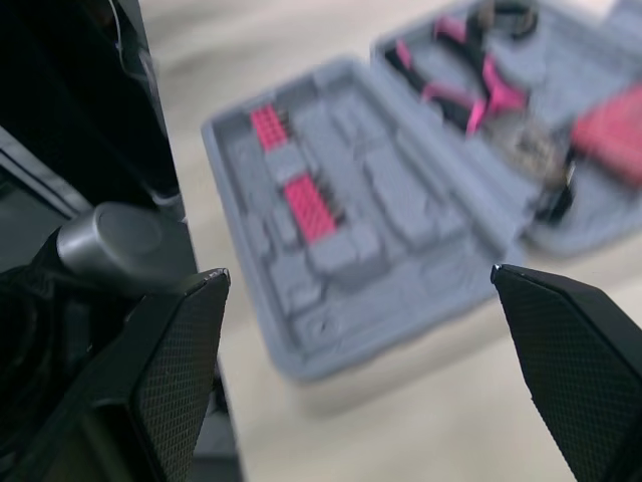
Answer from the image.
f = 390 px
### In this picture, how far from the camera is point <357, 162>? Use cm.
Approximately 23.9 cm

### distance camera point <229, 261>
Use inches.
Approximately 9.1 in

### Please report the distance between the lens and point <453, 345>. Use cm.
Approximately 17.3 cm

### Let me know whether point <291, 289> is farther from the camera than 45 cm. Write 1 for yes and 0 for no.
0

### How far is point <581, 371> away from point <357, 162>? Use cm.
Approximately 18.6 cm

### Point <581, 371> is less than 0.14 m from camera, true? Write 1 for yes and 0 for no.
1

